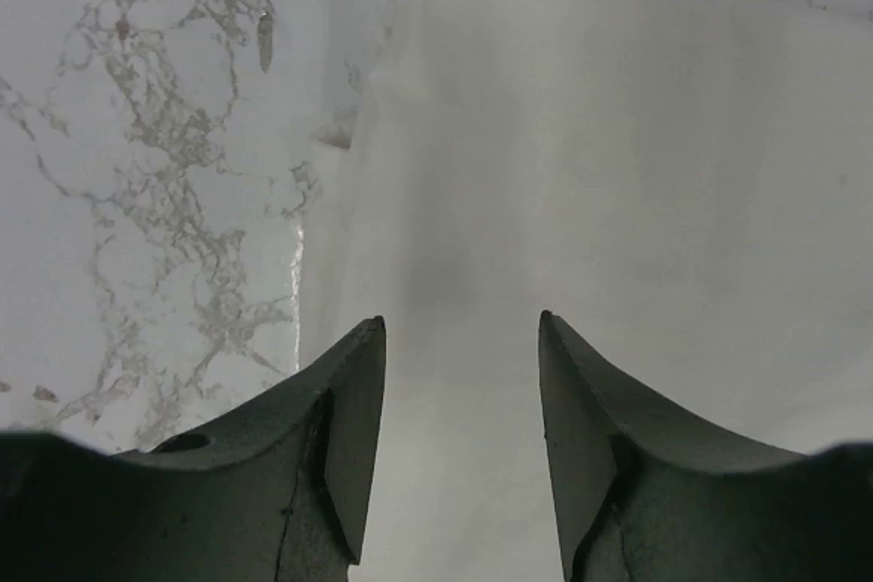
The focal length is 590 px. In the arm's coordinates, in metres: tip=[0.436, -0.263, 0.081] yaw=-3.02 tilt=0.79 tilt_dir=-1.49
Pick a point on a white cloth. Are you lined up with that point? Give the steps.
White cloth: pixel (655, 194)
Where the gripper would land if lowered straight down: (457, 297)
Error right in the image ≈ 0.068 m
Error up in the image ≈ 0.034 m
Image right, in the arm's axes = (cos(yaw), sin(yaw)) = (cos(-3.02), sin(-3.02)) = (-0.993, -0.121)
Image up, in the arm's axes = (-sin(yaw), cos(yaw)) = (0.121, -0.993)
Move = error right × image right + error up × image up = 0.068 × (-0.993, -0.121) + 0.034 × (0.121, -0.993) = (-0.063, -0.042) m
New position = tip + move = (0.436, -0.263) + (-0.063, -0.042) = (0.373, -0.305) m
Length of the move = √((-0.063)² + (-0.042)²) = 0.076 m
Lined up (within 0.02 m)? 0.076 ≥ 0.02, so no
